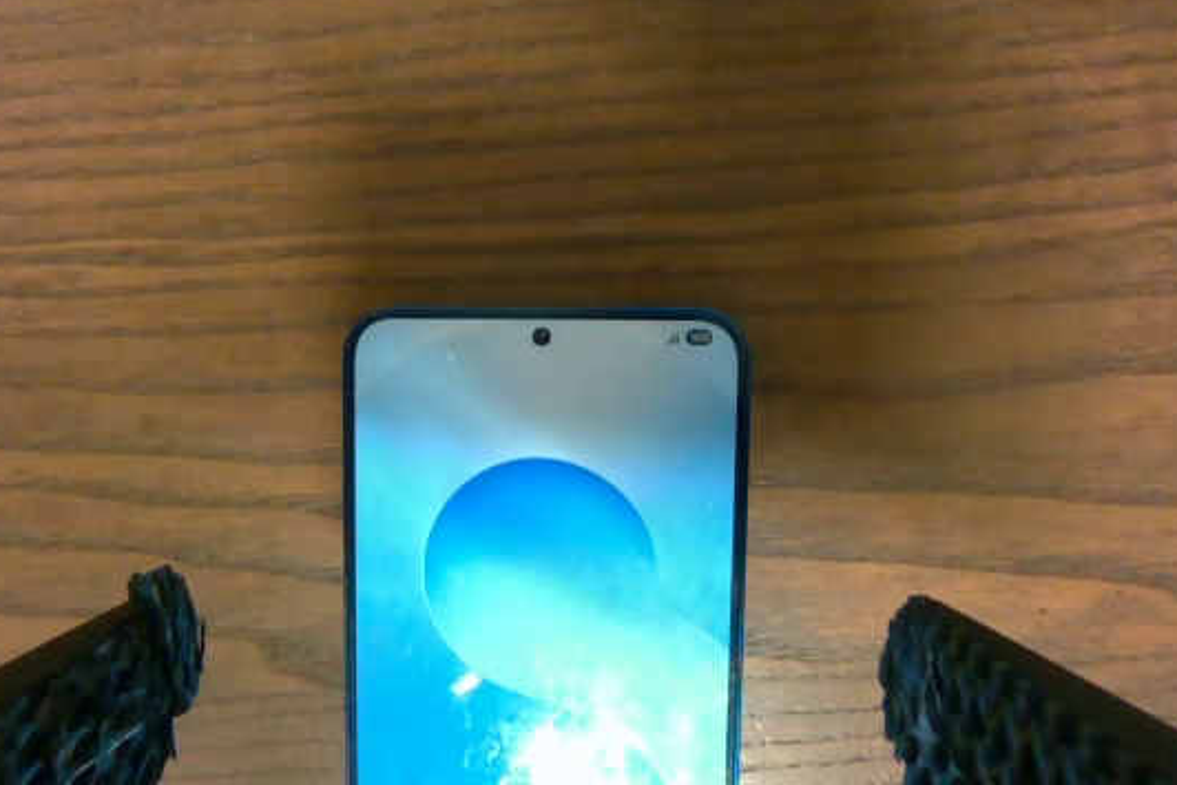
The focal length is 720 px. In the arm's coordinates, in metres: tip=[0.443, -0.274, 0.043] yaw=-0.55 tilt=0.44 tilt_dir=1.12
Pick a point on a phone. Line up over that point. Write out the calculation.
Phone: pixel (547, 423)
Spot straight below the gripper: (544, 567)
Error right in the image ≈ 0.000 m
Error up in the image ≈ 0.027 m
Image right, in the arm's axes = (cos(yaw), sin(yaw)) = (cos(-0.55), sin(-0.55)) = (0.853, -0.523)
Image up, in the arm's axes = (-sin(yaw), cos(yaw)) = (0.523, 0.853)
Move = error right × image right + error up × image up = 0.000 × (0.853, -0.523) + 0.027 × (0.523, 0.853) = (0.014, 0.023) m
Target = tip + move = (0.443, -0.274) + (0.014, 0.023) = (0.457, -0.251) m
Distance to move = √(0.014² + 0.023²) = 0.027 m
Already lined up (within 0.02 m)? 0.027 ≥ 0.02, so no
